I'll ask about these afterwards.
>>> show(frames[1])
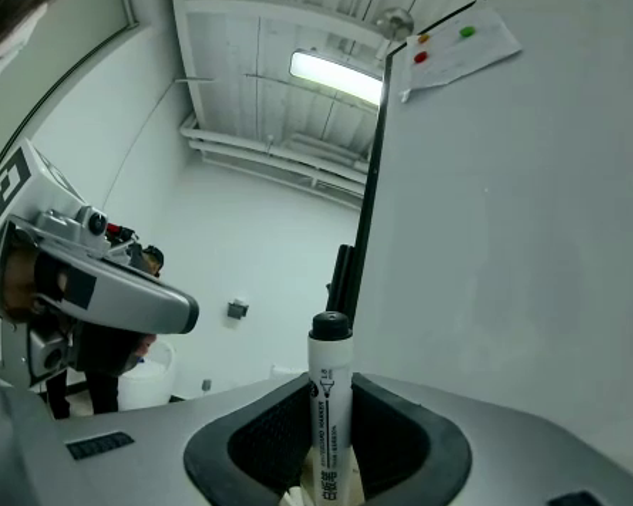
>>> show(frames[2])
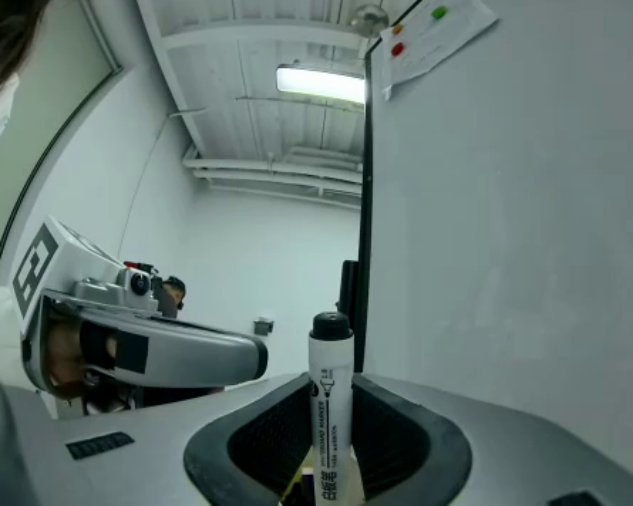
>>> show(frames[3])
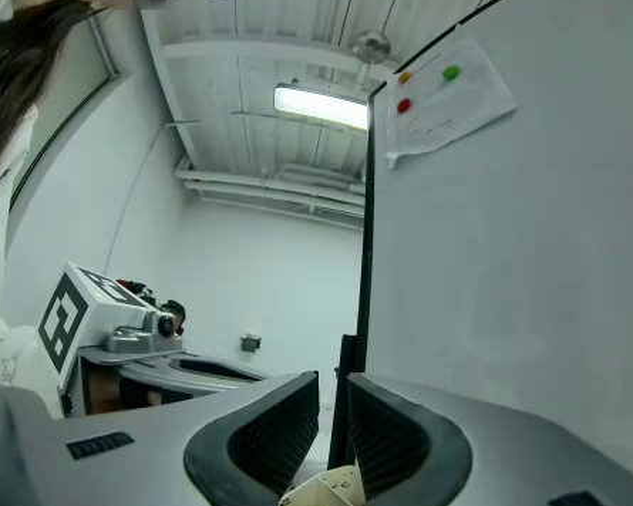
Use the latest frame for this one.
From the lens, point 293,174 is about 2.15 m away.
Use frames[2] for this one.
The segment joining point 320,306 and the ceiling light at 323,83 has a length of 1.87 m.
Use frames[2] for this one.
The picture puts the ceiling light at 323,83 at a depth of 1.23 m.
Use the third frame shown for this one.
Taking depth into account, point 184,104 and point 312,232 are 1.76 m apart.
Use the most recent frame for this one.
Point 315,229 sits 2.42 m from the camera.
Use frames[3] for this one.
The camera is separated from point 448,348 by 0.16 m.
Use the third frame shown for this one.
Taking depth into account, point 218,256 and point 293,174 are 1.16 m apart.
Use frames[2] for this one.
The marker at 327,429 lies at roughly 0.08 m from the camera.
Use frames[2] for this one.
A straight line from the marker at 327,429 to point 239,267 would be 2.23 m long.
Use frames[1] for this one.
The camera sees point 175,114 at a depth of 1.68 m.
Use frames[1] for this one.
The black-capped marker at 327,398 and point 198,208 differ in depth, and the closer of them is the black-capped marker at 327,398.
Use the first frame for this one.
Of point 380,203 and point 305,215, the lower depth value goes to point 380,203.
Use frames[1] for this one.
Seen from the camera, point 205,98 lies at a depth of 1.76 m.
